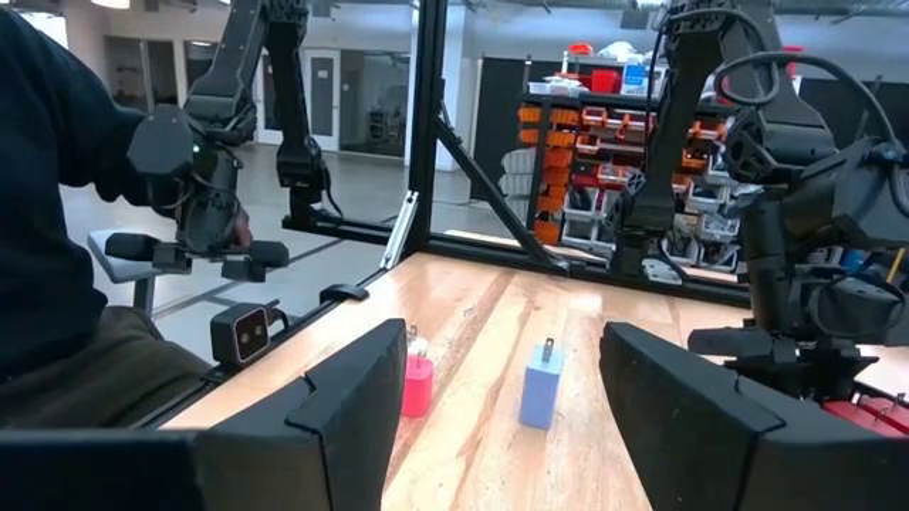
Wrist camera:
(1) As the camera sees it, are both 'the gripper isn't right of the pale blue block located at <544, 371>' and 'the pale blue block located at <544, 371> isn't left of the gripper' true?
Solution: yes
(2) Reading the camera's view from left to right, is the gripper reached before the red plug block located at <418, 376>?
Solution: no
